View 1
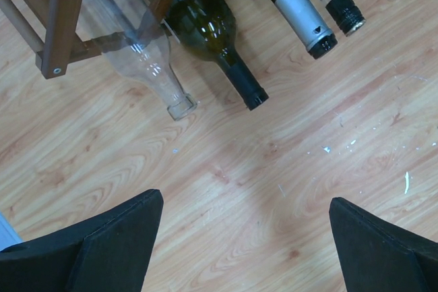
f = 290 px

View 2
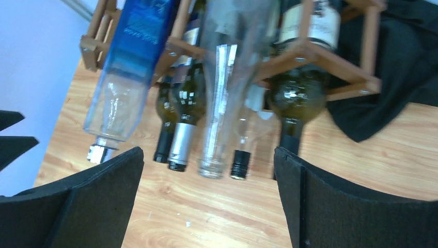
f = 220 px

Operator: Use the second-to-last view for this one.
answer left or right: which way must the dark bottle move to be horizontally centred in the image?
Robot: left
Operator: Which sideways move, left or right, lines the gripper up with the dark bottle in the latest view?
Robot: right
